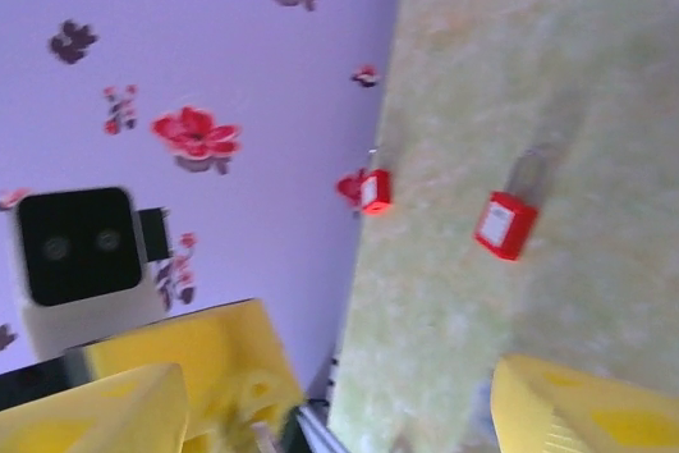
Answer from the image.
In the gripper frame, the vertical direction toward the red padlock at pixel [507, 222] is down.
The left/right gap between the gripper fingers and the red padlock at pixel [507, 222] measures 5 inches right.
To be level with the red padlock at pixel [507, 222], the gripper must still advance 11 inches.
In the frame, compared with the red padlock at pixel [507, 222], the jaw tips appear lower.
